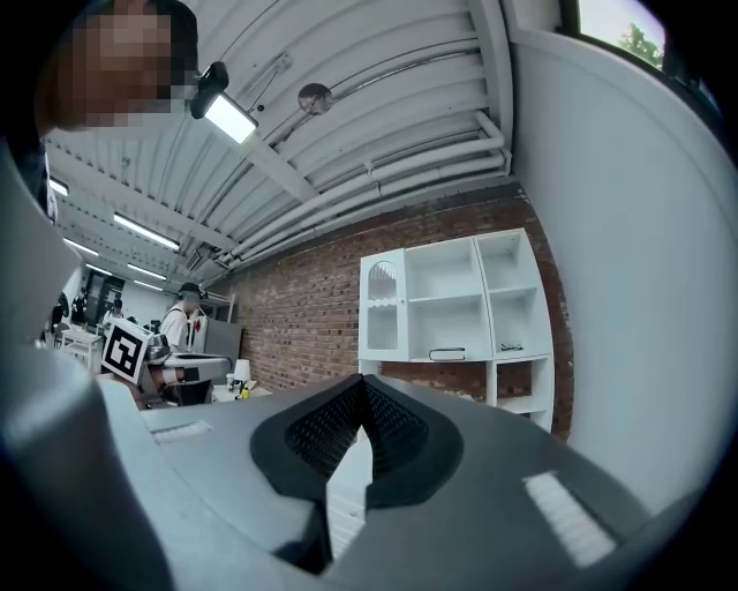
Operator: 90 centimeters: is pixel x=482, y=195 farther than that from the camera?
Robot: yes
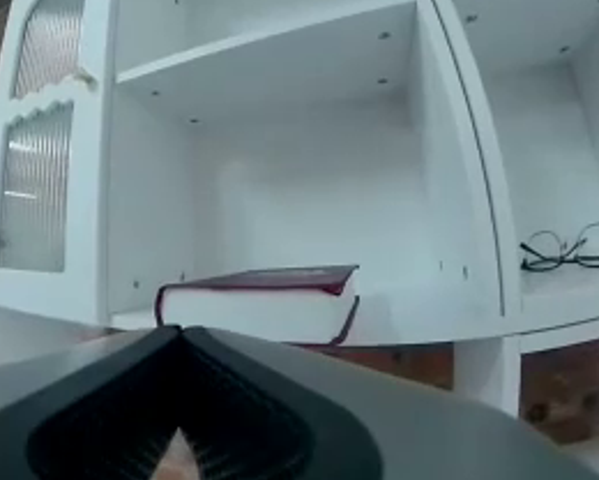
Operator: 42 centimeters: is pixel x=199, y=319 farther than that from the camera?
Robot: no
